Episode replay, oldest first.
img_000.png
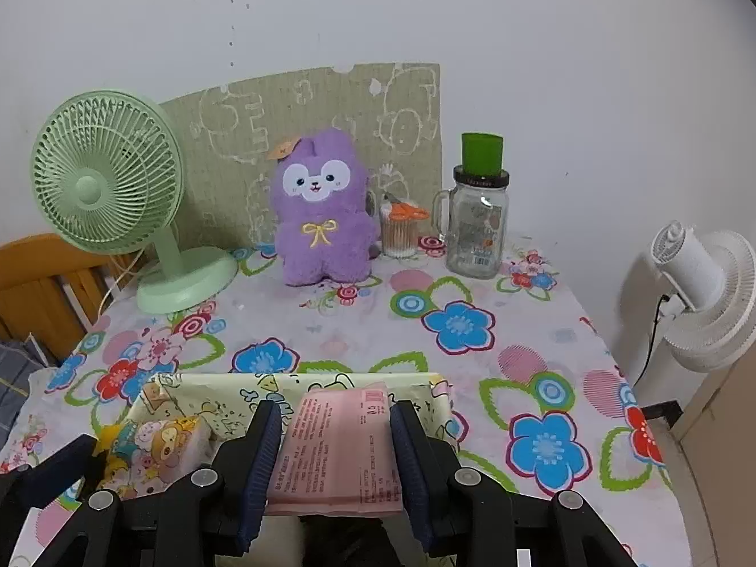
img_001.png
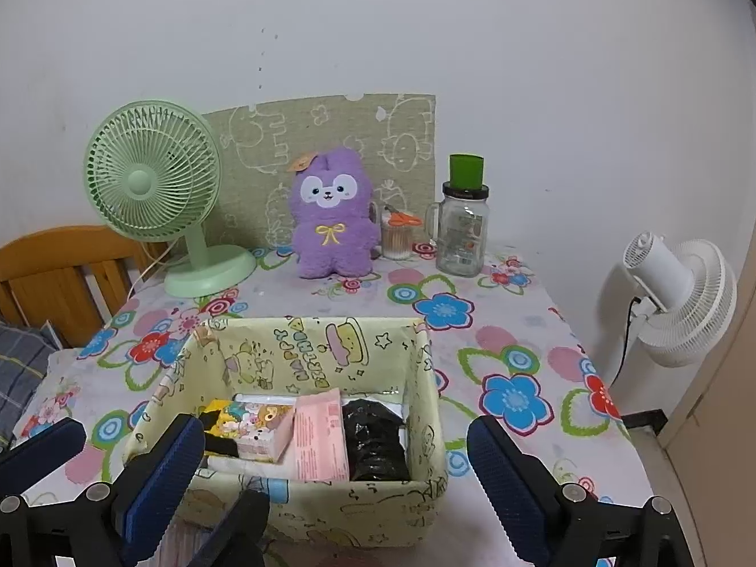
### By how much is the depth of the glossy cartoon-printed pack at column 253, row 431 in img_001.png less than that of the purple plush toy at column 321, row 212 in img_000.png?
18.8 centimeters

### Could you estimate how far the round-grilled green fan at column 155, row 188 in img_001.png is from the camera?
39.9 centimeters

